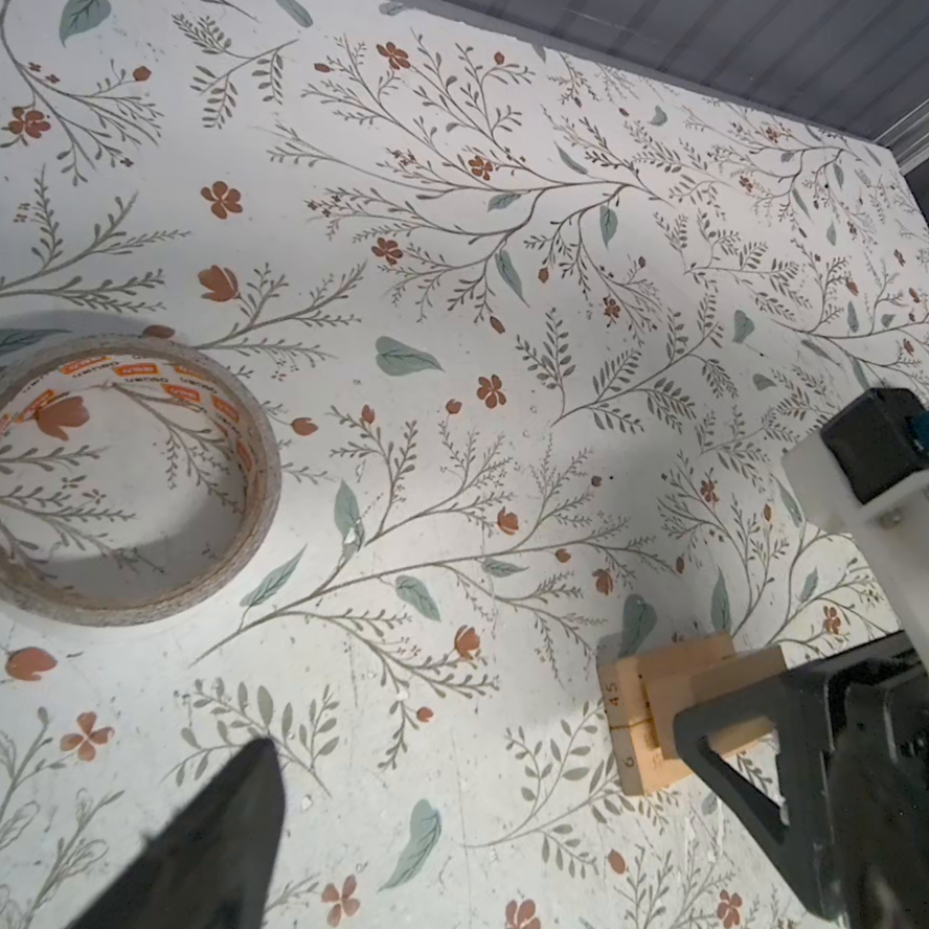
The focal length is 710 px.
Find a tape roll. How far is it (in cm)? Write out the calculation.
Location: (116, 604)
Endpoints: (111, 335), (111, 626)
Size in pixels = 626 - 335 = 291 px
Actual size ≈ 8.7 cm
Distance = focal length * actual size / size in pixels = 710 * 8.7 / 291 = 21.2 cm
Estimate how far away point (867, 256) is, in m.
0.645
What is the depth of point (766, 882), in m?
0.322
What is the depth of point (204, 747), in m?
0.224
